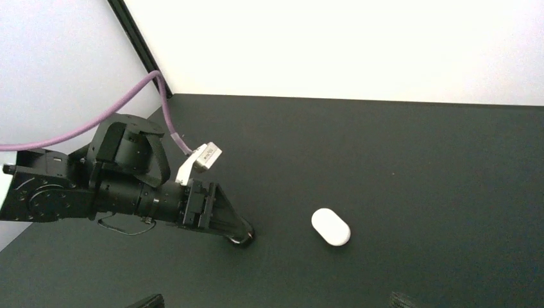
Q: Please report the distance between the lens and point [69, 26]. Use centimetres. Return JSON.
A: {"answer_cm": 69.1}
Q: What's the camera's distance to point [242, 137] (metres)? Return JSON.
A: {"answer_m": 0.668}
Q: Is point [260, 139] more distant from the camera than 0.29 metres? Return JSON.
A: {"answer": true}
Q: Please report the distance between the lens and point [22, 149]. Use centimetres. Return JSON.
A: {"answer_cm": 28.1}
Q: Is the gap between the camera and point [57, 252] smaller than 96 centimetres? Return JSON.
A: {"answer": true}
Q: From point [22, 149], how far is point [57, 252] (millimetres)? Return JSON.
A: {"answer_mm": 356}
